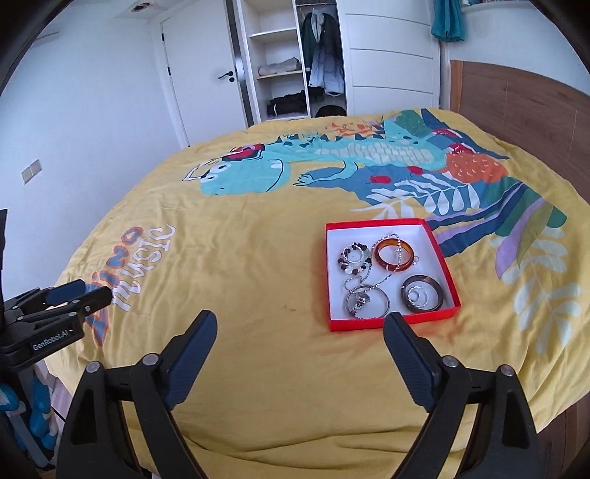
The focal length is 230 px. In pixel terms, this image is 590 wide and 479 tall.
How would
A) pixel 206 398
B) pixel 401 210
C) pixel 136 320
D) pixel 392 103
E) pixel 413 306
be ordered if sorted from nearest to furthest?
pixel 206 398, pixel 413 306, pixel 136 320, pixel 401 210, pixel 392 103

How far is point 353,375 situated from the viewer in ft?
0.86

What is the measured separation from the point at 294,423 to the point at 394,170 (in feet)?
2.23

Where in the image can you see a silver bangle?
(367, 303)

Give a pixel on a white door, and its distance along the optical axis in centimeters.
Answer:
(199, 73), 153.3 centimeters

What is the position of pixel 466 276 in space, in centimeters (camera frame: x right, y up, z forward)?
(29.7, -4.5, 32.7)

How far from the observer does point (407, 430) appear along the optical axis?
196 millimetres

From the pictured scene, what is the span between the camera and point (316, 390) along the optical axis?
0.833 feet

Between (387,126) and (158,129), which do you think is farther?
(158,129)

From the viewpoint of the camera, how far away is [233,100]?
1.72 metres

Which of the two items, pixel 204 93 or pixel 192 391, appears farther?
pixel 204 93

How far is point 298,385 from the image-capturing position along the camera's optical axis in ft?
0.86

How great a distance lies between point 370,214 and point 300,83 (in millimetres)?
1750

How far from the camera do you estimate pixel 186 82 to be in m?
1.62

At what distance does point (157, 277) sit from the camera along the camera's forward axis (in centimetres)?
43.1

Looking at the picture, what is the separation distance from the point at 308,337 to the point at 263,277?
5.69 inches

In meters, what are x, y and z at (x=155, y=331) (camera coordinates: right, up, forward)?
(-0.263, -0.145, 0.333)

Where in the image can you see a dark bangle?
(422,294)

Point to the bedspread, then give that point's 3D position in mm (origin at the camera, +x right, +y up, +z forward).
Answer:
(239,235), at (-136, 34, 499)

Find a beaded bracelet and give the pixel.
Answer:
[354, 258]

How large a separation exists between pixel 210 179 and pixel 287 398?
0.74 meters

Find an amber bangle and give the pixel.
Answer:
(393, 254)

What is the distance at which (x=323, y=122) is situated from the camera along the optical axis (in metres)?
1.12
